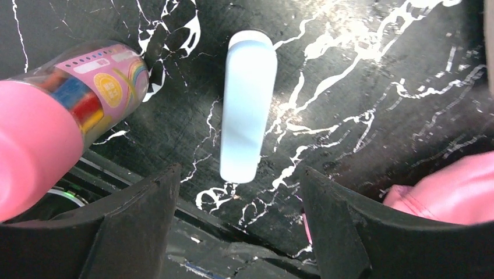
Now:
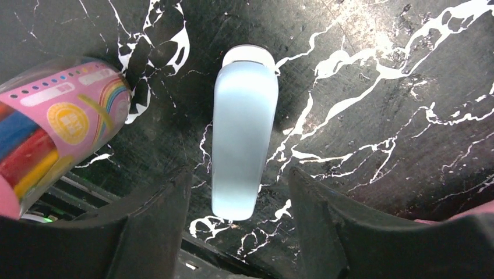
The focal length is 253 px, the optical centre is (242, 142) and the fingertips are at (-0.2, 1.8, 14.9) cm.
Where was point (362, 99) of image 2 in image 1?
[345, 77]
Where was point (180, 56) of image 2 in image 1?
[192, 40]
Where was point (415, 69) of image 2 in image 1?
[387, 50]
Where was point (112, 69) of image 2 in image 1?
[133, 51]
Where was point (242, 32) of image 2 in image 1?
[244, 20]
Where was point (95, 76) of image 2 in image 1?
[122, 55]
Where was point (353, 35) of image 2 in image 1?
[336, 22]
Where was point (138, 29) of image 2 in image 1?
[157, 17]
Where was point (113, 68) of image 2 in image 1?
[134, 51]
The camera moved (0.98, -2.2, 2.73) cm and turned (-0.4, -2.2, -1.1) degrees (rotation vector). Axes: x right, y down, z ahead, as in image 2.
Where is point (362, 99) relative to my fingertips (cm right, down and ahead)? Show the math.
In image 1: (345, 77)
Lens distortion: small
Without the rotation = (345, 77) rotated by (0.4, 2.2, 1.1) degrees = (358, 76)
Shift in y = 76 − 99 = -23 px
Pixels from centre = 76 − 142 = -66 px
Depth = (focal length × move down − pixels from centre × move ahead) ÷ shift = (253 × (-2.2) − (-66) × 2.73) ÷ (-23) = (-556.6 − (-180.18)) ÷ (-23) = -376.42 ÷ (-23) = 16.4 cm
Right of the camera = (x − centre x) × depth ÷ focal length = (362 − 242) × 16.4 ÷ 253 = 7.8 cm
Down from the camera = (y − centre y) × depth ÷ focal length = (99 − 142) × 16.4 ÷ 253 = -2.8 cm
Offset = (right, down, depth) − fingertips = (7.8, -2.8, 16.4) − (-0.2, 1.8, 14.9) = (8.0, -4.6, 1.5) cm
Between the fingers? no
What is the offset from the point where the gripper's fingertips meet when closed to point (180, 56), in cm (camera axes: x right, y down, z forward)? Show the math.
In image 1: (192, 40)
Lens distortion: small
Without the rotation = (192, 40) rotated by (0.4, 2.2, 1.1) degrees = (204, 38)
Shift in x = 204 − 180 = 24 px
Pixels from centre = 204 − 242 = -38 px
Depth = (focal length × move right − pixels from centre × move ahead) ÷ shift = (253 × 0.98 − (-38) × 2.73) ÷ 24 = (247.94 − (-103.74)) ÷ 24 = 351.68 ÷ 24 = 14.7 cm
Right of the camera = (x − centre x) × depth ÷ focal length = (180 − 242) × 14.7 ÷ 253 = -3.6 cm
Down from the camera = (y − centre y) × depth ÷ focal length = (56 − 142) × 14.7 ÷ 253 = -5.0 cm
Offset = (right, down, depth) − fingertips = (-3.6, -5.0, 14.7) − (-0.2, 1.8, 14.9) = (-3.4, -6.8, -0.2) cm
Between the fingers? no
